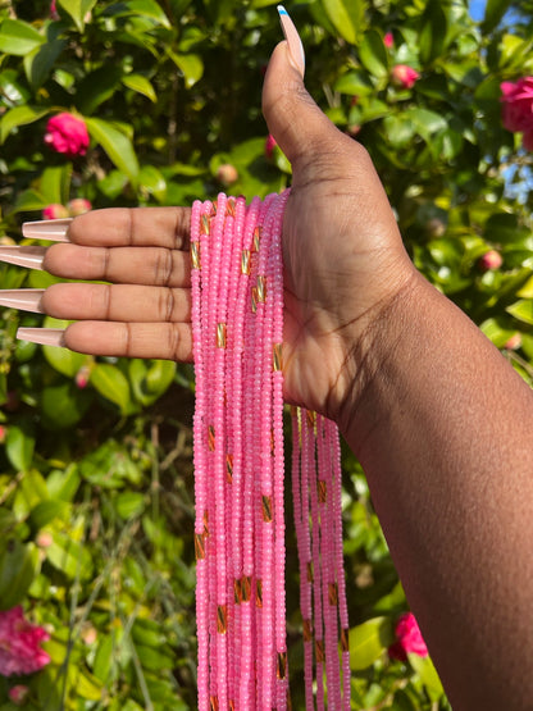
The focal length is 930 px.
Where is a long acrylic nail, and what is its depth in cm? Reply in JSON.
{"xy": [292, 40], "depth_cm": 44.5}
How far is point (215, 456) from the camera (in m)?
0.434
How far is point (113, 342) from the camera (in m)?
0.459
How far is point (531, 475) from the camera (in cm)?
36.4
